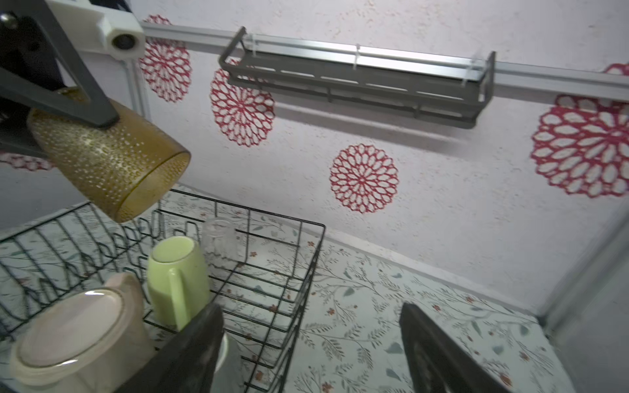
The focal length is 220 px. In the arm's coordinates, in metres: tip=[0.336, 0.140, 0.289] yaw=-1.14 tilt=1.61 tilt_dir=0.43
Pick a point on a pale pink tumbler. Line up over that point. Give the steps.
Pale pink tumbler: at (74, 339)
Spot straight below the gripper: below the picture
Gap right in the picture ≈ -0.198 m
Gap up in the picture ≈ 0.065 m
Picture right, in the arm's axes = (cos(yaw), sin(yaw)) = (cos(-1.14), sin(-1.14)) = (0.418, -0.909)
Picture up, in the arm's axes = (-sin(yaw), cos(yaw)) = (0.909, 0.418)
Move = gap right * picture right + gap up * picture up = -0.198 * (0.418, -0.909) + 0.065 * (0.909, 0.418) = (-0.024, 0.207) m
Target = tip + move = (0.336, 0.140) + (-0.024, 0.207) = (0.312, 0.347) m
Length of the move = sqrt((-0.024)^2 + 0.207^2) = 0.208 m
Lined up before moving (within 0.02 m)? 0.208 >= 0.02, so no
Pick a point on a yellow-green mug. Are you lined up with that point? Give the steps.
Yellow-green mug: at (177, 275)
Spot straight below the gripper: below the picture
Gap right in the picture ≈ -0.163 m
Gap up in the picture ≈ 0.163 m
Picture right, in the arm's axes = (cos(yaw), sin(yaw)) = (cos(-1.14), sin(-1.14)) = (0.418, -0.909)
Picture up, in the arm's axes = (-sin(yaw), cos(yaw)) = (0.909, 0.418)
Move = gap right * picture right + gap up * picture up = -0.163 * (0.418, -0.909) + 0.163 * (0.909, 0.418) = (0.080, 0.216) m
Target = tip + move = (0.336, 0.140) + (0.080, 0.216) = (0.416, 0.356) m
Length of the move = sqrt(0.080^2 + 0.216^2) = 0.230 m
Lined up (within 0.02 m)? 0.230 >= 0.02, so no
